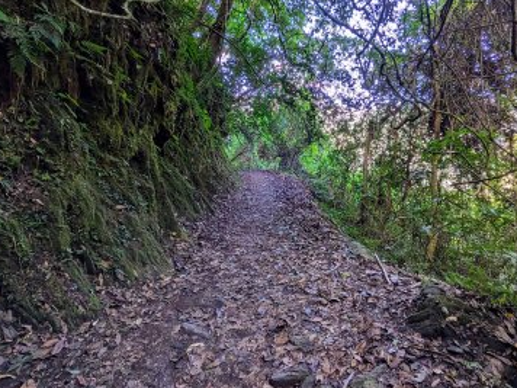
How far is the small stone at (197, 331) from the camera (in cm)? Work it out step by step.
Opposite edges: (180, 327), (210, 334)
Real span ≈ 27.8 cm
Span in pixels = √((210 − 180)² + (334 − 327)²) = 31 px
Focal length ≈ 380 px
Depth = focal length × real span ÷ span in pixels = 380 × 27.8 ÷ 31 = 340.8 cm
